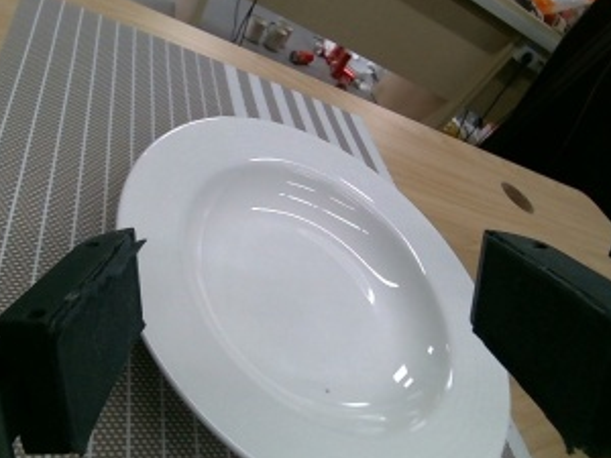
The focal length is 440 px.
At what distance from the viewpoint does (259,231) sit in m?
0.25

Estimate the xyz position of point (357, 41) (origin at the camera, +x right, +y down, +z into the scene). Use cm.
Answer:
(20.7, -76.0, 181.5)

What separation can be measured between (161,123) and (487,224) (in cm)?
32.5

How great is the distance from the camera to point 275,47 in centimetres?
214.9

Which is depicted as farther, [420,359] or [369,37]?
[369,37]

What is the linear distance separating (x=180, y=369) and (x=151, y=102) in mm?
198

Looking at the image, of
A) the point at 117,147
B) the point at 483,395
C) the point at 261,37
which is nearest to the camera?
the point at 483,395

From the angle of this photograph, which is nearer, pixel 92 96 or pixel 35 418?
pixel 35 418

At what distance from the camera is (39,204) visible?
0.19 m

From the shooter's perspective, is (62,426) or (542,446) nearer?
(62,426)

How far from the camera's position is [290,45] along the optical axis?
7.315 feet

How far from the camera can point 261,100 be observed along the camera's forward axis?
361 mm

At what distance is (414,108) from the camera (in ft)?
7.54

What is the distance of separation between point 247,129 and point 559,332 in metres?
0.21

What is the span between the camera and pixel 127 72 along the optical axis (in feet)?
0.94

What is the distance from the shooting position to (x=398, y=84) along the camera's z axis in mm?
2425

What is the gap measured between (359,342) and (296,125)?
19.5 cm

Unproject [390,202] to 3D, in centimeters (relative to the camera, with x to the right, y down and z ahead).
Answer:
(5.4, -1.7, 29.4)

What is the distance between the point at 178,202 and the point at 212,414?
0.09 metres

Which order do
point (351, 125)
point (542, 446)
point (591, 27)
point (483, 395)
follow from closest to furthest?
point (483, 395) < point (542, 446) < point (351, 125) < point (591, 27)

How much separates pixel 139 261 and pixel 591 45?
1727 mm

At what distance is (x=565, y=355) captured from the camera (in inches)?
2.87

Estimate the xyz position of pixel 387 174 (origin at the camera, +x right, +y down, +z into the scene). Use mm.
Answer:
(72, -49, 400)
